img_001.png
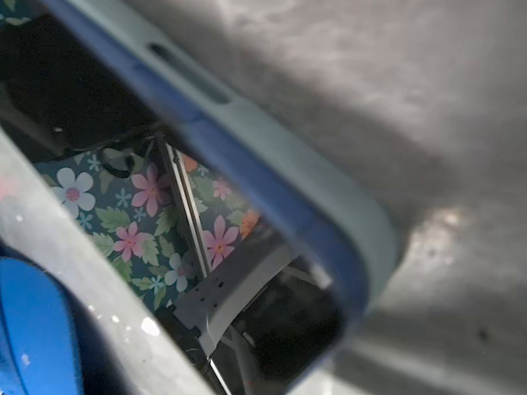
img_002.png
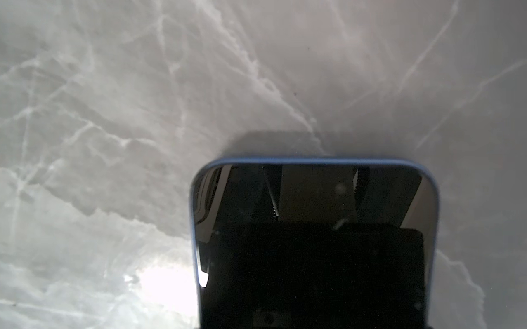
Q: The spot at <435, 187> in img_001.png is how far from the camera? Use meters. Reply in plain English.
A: Estimated at 0.065 metres.
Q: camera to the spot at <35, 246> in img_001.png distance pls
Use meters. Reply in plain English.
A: That's 0.229 metres.
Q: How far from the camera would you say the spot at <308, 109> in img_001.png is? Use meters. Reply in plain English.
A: Estimated at 0.073 metres.
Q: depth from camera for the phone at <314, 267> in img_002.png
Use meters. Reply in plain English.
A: 0.080 metres from the camera.
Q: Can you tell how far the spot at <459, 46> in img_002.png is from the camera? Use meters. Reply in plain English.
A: The depth is 0.075 metres.
